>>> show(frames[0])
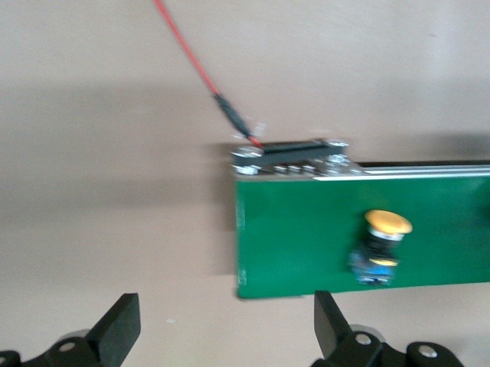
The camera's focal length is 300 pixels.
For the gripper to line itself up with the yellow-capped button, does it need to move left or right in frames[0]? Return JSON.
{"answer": "right"}
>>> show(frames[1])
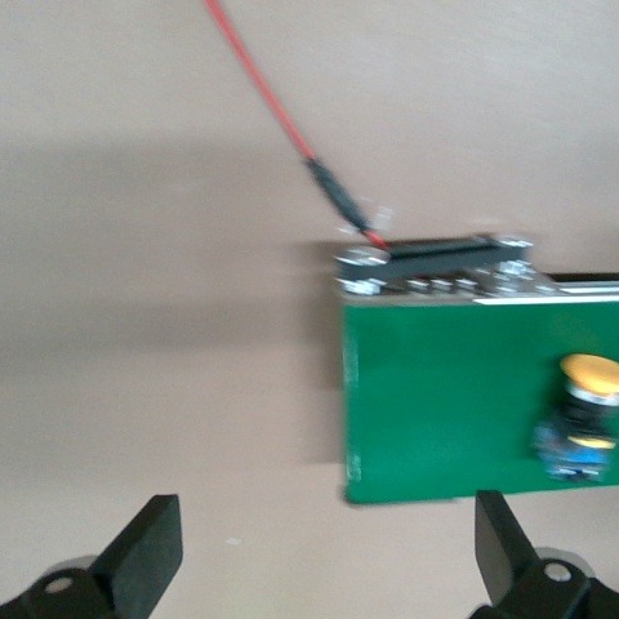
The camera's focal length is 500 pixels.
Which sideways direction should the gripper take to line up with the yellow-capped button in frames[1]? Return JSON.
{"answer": "right"}
